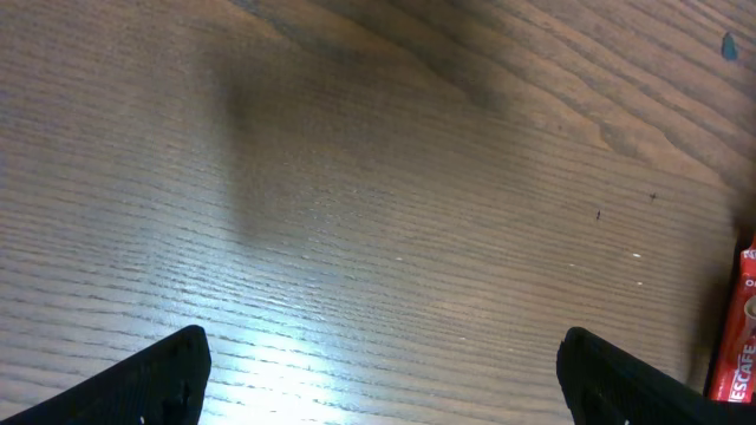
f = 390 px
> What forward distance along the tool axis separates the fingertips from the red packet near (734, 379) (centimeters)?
10 centimeters
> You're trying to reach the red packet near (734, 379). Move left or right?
right
